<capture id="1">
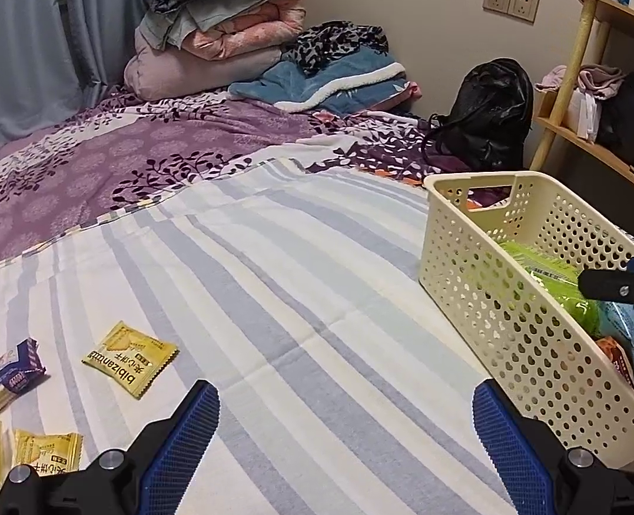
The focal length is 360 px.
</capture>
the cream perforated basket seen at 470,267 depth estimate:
26.2 centimeters
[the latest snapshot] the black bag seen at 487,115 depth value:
76.3 centimeters
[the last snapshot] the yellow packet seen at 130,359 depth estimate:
25.4 centimeters
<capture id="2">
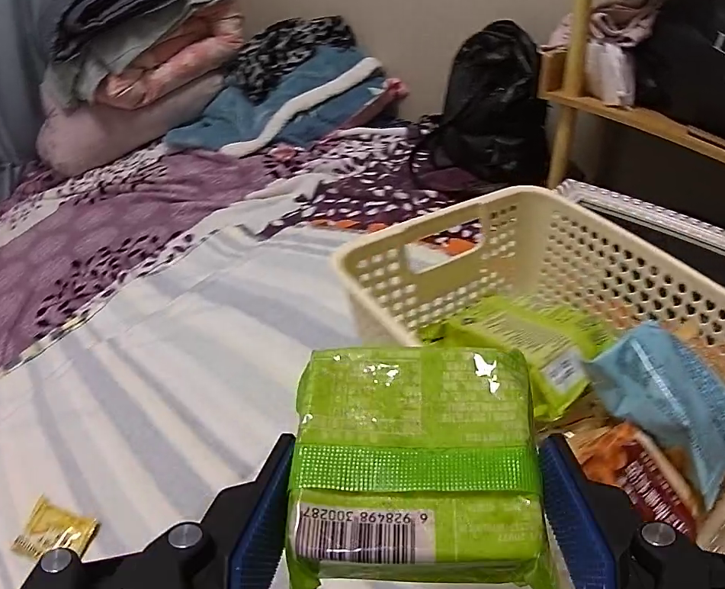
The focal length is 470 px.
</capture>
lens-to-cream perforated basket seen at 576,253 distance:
34.2 centimeters
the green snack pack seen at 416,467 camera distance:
9.6 centimeters
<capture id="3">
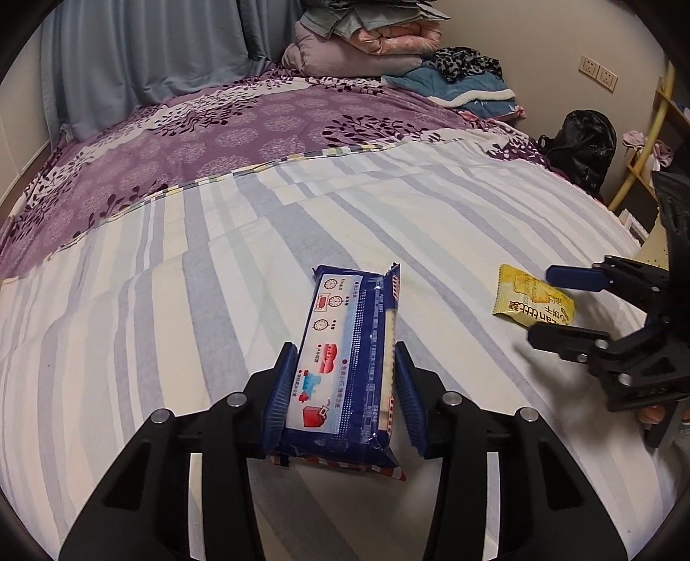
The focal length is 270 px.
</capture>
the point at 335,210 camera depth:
23.4 centimeters
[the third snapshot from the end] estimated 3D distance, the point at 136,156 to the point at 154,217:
32.3 centimeters
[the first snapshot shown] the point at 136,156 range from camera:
79.0 centimeters
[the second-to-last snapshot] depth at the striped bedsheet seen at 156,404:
36.2 centimeters
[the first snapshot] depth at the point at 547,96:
57.4 centimeters
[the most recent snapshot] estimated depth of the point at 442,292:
16.9 centimeters
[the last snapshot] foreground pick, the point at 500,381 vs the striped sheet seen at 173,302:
the point at 500,381
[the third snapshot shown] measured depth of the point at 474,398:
12.1 centimeters
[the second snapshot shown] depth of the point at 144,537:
25.7 centimeters
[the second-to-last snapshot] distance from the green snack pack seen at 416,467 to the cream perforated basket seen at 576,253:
30.0 centimeters
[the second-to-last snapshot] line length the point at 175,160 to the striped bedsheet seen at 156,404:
87.7 centimeters
